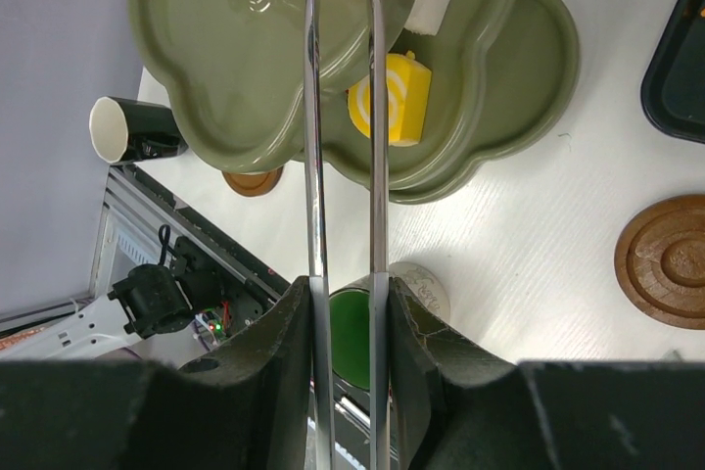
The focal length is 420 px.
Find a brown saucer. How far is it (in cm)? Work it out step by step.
Location: (693, 257)
Edge pixels: (693, 195), (693, 328)
Size in pixels = 328 - 195 = 133 px
Actual size ≈ 10.8 cm
Distance from the camera = focal length × actual size / size in pixels = 420 × 10.8 / 133 = 34.1 cm
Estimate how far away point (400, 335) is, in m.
0.09
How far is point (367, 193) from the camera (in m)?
0.49
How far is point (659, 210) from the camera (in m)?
0.34
